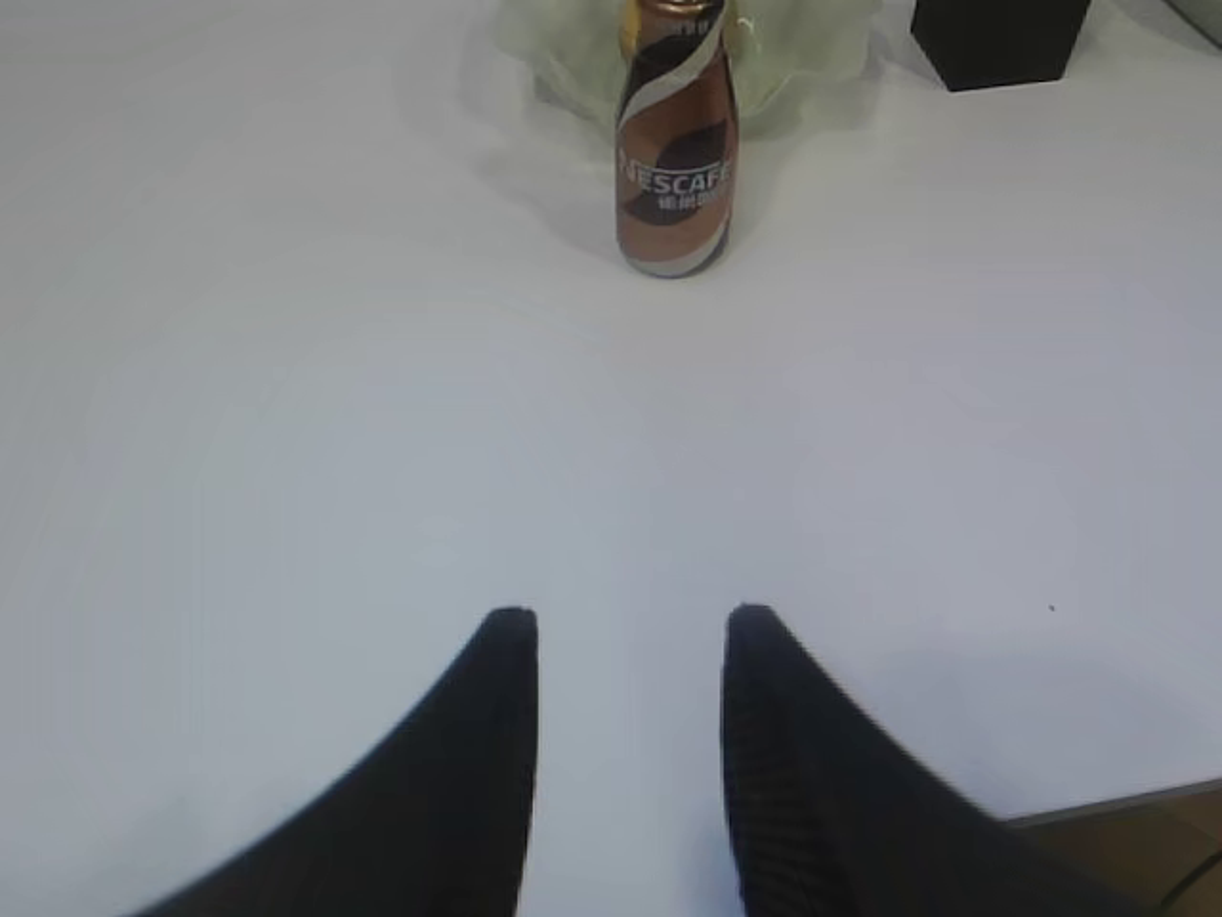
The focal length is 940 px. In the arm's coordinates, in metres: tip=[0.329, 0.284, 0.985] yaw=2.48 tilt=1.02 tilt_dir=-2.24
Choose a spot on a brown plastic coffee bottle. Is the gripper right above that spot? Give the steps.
Brown plastic coffee bottle: pixel (673, 144)
Going straight down, the gripper lands: below the image
Error right in the image ≈ 0.025 m
Error up in the image ≈ 0.300 m
Image right, in the arm's axes = (cos(yaw), sin(yaw)) = (cos(2.48), sin(2.48)) = (-0.789, 0.614)
Image up, in the arm's axes = (-sin(yaw), cos(yaw)) = (-0.614, -0.789)
Move = error right × image right + error up × image up = 0.025 × (-0.789, 0.614) + 0.300 × (-0.614, -0.789) = (-0.204, -0.221) m
Target = tip + move = (0.329, 0.284) + (-0.204, -0.221) = (0.125, 0.063) m
Distance to move = √((-0.204)² + (-0.221)²) = 0.301 m
Lined up (within 0.02 m)? 0.301 ≥ 0.02, so no
